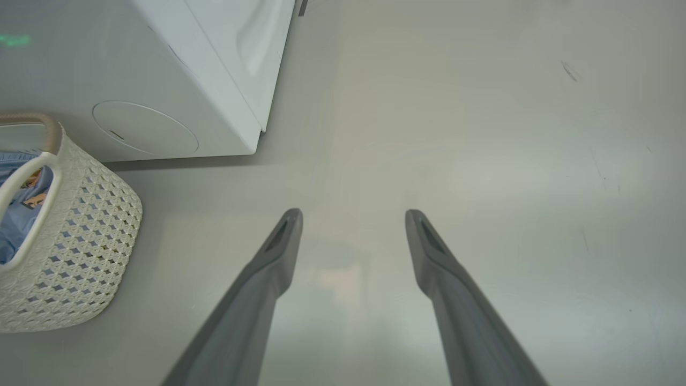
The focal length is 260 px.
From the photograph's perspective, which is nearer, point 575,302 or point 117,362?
point 575,302

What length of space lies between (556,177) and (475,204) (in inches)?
4.08

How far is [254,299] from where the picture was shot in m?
0.07

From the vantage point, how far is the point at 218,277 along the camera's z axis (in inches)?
12.18

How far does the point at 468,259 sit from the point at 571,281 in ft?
0.33

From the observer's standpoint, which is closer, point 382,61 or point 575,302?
point 575,302

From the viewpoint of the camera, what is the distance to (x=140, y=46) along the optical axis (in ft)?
0.68

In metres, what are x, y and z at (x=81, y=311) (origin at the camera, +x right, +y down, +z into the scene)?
(-0.288, 0.108, 0.275)

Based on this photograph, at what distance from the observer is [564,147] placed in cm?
31.7

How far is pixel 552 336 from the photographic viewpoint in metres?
0.24

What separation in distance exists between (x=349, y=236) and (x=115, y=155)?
34.3cm

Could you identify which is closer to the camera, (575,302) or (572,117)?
(575,302)

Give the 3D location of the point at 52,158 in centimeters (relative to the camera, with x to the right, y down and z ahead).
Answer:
(-27.2, -5.1, 23.2)

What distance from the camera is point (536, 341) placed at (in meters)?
0.24

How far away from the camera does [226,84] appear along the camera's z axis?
0.29 m

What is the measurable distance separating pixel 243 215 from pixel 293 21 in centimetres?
42.9

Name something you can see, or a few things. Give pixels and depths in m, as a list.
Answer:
- white washing machine (161,65): 0.223 m
- basket (69,230): 0.252 m

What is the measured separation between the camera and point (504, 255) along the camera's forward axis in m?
0.28
